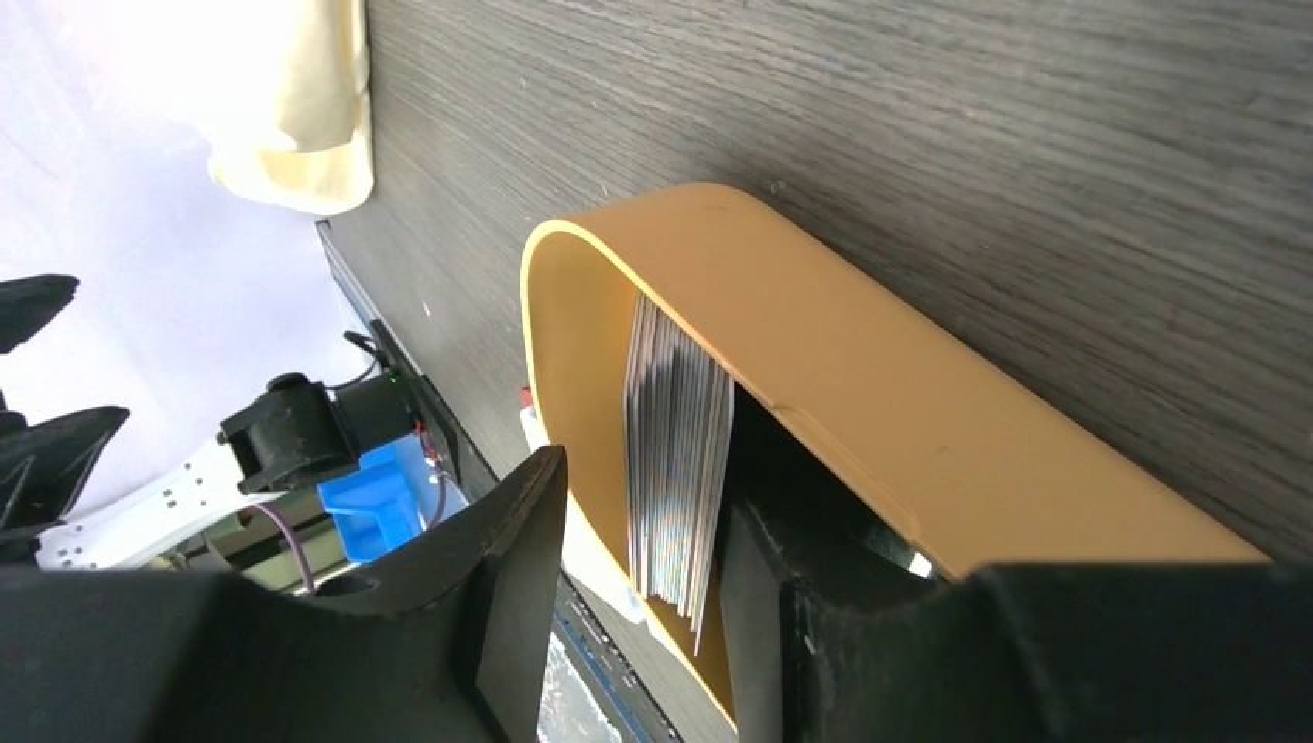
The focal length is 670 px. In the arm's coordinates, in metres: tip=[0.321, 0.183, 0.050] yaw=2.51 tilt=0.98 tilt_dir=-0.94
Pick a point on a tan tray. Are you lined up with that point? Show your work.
Tan tray: at (996, 483)
Spot straight below the gripper: (634, 460)
Offset right in the image ≈ 0.067 m
Offset up in the image ≈ 0.039 m, after correcting for the viewing angle (in raw pixels, the point is below the landing spot)
Image right, in the arm's axes = (cos(yaw), sin(yaw)) = (cos(2.51), sin(2.51)) = (-0.807, 0.590)
Image up, in the arm's axes = (-sin(yaw), cos(yaw)) = (-0.590, -0.807)
Move = offset right × image right + offset up × image up = 0.067 × (-0.807, 0.590) + 0.039 × (-0.590, -0.807) = (-0.077, 0.008) m
Target = tip + move = (0.321, 0.183) + (-0.077, 0.008) = (0.244, 0.191) m
Length of the move = √((-0.077)² + 0.008²) = 0.077 m
Lined up (within 0.02 m)? 0.077 ≥ 0.02, so no
